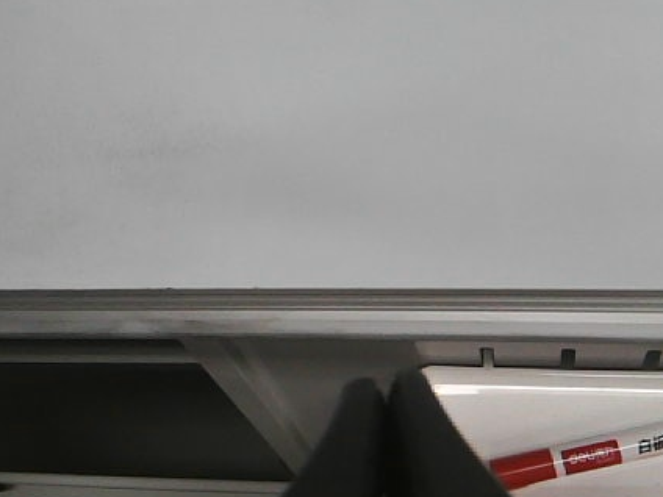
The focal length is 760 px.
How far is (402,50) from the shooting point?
0.758ft

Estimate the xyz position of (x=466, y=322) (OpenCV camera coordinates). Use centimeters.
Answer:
(4.8, 2.7, 27.0)

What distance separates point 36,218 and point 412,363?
7.94 inches

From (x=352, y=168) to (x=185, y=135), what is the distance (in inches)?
2.27

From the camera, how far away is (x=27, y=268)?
0.303 metres

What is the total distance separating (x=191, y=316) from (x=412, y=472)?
21.6 cm

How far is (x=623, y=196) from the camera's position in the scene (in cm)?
23.6

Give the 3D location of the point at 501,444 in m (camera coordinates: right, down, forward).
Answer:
(0.088, 0.101, 0.393)

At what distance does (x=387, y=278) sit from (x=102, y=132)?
4.32 inches

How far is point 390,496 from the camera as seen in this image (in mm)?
97

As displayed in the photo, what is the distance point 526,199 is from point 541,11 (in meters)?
0.059

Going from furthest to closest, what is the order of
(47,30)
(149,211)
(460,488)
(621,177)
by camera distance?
(149,211) > (47,30) > (621,177) > (460,488)

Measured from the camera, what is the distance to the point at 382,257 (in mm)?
266

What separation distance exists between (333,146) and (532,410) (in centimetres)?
21.6

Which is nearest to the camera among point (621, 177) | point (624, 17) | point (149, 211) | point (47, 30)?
point (624, 17)

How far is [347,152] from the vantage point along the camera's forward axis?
0.250 m

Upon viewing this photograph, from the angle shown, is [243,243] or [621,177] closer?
[621,177]

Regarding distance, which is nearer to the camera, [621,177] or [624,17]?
[624,17]

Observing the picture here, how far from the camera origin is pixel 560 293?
0.845 ft

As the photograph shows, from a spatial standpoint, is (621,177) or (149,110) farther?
(149,110)

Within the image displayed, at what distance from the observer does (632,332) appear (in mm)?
256

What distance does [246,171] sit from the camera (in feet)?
0.860

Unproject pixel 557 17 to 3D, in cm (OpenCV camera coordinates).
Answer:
(6.5, -6.7, 21.7)
